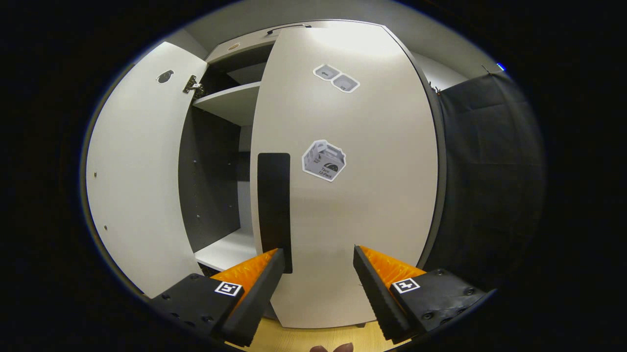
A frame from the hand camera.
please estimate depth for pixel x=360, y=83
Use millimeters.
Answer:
Its depth is about 155 mm.
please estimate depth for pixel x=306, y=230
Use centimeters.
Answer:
Somewhere near 16.9 cm.
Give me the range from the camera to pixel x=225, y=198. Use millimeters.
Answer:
About 457 mm.
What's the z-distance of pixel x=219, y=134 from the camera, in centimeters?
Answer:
It's roughly 40.0 cm from the lens.
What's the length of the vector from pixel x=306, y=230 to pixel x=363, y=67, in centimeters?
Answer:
Just about 25.0 cm.
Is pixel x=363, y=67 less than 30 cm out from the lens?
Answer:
yep
